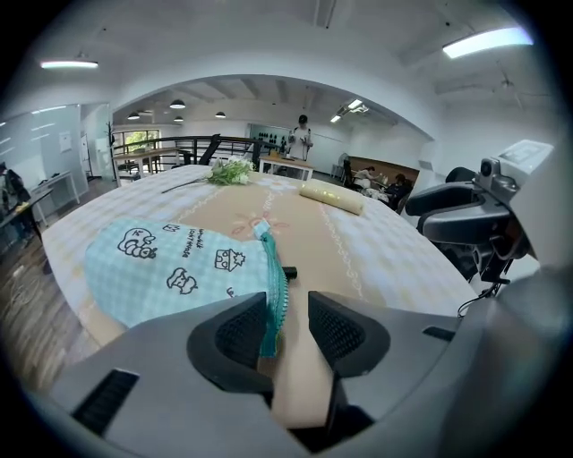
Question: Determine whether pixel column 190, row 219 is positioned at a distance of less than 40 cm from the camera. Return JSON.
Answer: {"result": true}

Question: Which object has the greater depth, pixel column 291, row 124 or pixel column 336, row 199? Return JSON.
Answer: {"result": "pixel column 291, row 124"}

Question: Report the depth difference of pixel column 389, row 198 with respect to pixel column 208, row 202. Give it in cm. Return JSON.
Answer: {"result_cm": 222.6}

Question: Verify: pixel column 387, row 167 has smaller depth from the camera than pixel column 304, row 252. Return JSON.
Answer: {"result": false}

